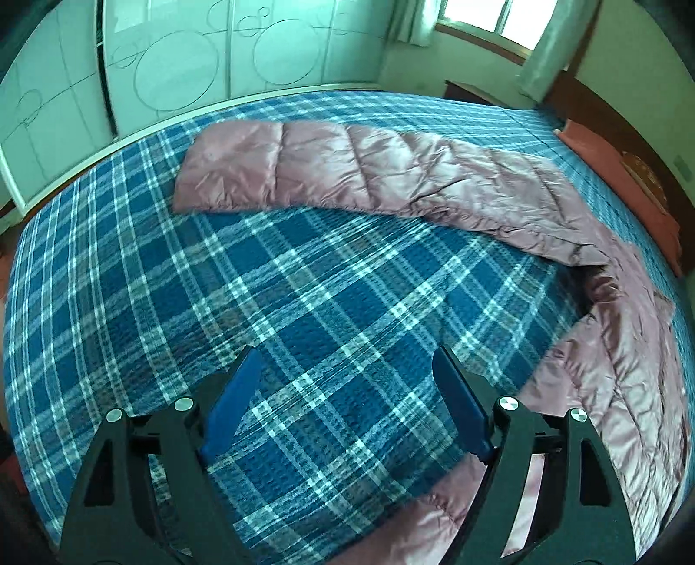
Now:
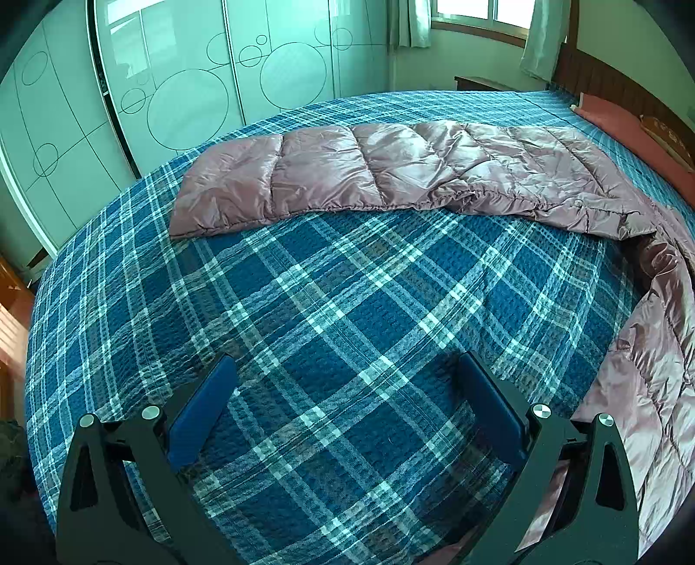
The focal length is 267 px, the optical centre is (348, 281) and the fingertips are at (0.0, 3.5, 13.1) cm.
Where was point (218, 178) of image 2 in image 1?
[224, 159]
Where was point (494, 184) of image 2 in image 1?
[466, 203]
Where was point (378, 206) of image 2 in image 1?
[367, 209]
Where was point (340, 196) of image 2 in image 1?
[336, 196]
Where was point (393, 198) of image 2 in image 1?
[380, 204]
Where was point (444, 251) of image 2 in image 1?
[416, 254]
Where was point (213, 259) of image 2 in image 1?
[213, 235]
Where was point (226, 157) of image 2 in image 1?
[230, 138]
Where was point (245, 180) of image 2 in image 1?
[252, 167]
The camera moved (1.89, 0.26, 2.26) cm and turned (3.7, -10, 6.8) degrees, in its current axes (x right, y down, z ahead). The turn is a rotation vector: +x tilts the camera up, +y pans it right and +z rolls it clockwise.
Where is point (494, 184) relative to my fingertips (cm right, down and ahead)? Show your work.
Same point in image 1: (466, 203)
Lens distortion: too large to triangulate
Depth by eye: about 15.2 cm
Right of the camera: about 9.8 cm
Down from the camera: about -6.5 cm
Offset = (right, down, depth) - fingertips = (9.8, -6.5, 15.2) - (0.0, 3.5, 13.1) = (9.8, -10.0, 2.1) cm
If I closed now, would that point be between the fingertips? no
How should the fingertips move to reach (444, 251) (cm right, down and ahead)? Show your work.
Same point in image 1: (416, 254)
Lens distortion: too large to triangulate
Depth by eye: about 13.8 cm
Right of the camera: about 5.2 cm
Down from the camera: about -1.6 cm
Offset = (right, down, depth) - fingertips = (5.2, -1.6, 13.8) - (0.0, 3.5, 13.1) = (5.2, -5.1, 0.7) cm
If I closed now, would that point be between the fingertips? no
